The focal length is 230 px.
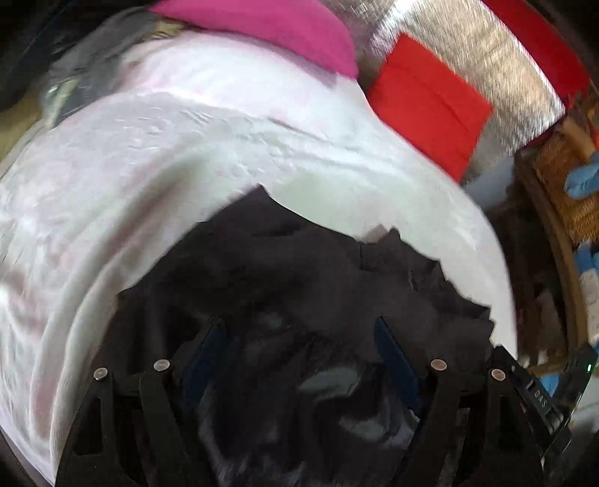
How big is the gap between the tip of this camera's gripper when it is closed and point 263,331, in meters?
0.029

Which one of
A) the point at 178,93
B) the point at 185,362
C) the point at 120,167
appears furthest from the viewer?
the point at 178,93

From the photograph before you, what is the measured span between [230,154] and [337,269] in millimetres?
181

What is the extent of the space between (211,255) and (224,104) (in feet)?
0.890

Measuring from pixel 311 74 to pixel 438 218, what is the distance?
13.30 inches

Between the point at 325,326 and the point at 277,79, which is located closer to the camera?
the point at 325,326

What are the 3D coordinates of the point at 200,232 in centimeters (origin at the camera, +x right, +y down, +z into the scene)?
(-7.5, -1.9, 16.6)

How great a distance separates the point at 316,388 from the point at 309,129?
0.342 metres

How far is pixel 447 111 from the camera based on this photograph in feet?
1.488

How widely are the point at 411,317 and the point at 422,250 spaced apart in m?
0.150

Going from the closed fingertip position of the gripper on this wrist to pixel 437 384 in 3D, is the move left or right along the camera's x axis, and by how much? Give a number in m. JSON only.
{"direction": "right", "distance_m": 0.045}

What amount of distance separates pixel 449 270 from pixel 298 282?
11.13 inches

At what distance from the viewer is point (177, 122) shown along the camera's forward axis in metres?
0.239

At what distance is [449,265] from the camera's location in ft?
1.047

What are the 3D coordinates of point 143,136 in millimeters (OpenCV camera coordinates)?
(-192, -149, 209)

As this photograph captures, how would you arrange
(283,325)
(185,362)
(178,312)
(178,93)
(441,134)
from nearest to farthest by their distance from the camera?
(185,362), (178,312), (283,325), (178,93), (441,134)

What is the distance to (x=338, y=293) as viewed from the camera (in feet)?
0.570

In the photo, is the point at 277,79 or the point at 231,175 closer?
the point at 231,175

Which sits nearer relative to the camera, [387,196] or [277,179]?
[277,179]

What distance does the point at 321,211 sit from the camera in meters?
0.258

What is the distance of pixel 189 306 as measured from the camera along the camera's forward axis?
13.2 centimetres

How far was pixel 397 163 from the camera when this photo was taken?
0.377m

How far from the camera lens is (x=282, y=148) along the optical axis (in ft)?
0.935

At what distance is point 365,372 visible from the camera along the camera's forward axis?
146 millimetres

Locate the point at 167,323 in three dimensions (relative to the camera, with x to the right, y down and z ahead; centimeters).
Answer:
(-8.0, 4.0, 12.1)

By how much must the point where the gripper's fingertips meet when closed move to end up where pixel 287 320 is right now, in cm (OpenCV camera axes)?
(-0.7, 0.8, 2.1)

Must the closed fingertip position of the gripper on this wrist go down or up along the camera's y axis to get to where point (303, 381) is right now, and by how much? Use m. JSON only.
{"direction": "down", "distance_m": 0.045}
